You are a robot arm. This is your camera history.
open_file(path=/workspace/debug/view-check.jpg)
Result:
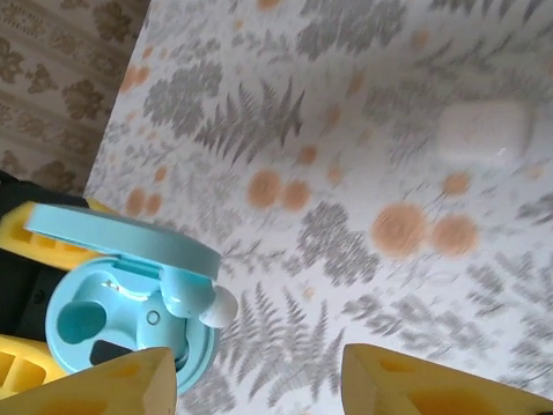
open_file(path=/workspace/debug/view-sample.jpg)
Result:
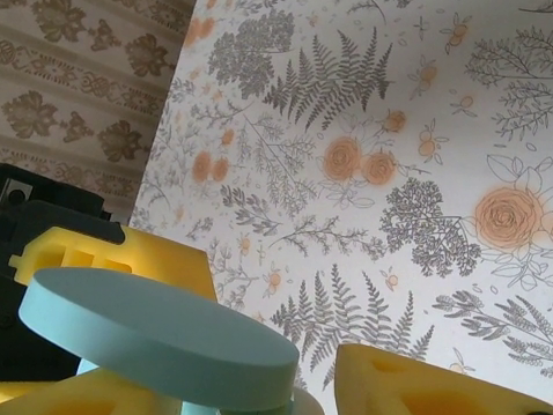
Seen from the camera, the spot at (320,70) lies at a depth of seventeen inches.
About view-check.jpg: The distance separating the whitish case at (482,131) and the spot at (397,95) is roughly four inches.
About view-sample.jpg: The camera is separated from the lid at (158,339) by three inches.
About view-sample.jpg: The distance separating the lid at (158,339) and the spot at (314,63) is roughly sixteen inches.
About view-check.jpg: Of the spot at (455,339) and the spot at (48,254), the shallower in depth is the spot at (48,254).
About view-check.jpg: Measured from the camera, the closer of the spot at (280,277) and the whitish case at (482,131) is the whitish case at (482,131).
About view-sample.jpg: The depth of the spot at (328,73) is seventeen inches.
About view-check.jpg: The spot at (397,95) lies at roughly fifteen inches from the camera.
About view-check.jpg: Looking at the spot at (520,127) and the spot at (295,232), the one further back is the spot at (295,232).
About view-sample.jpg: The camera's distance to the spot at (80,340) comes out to three inches.
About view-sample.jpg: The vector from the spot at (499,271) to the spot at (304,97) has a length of ten inches.
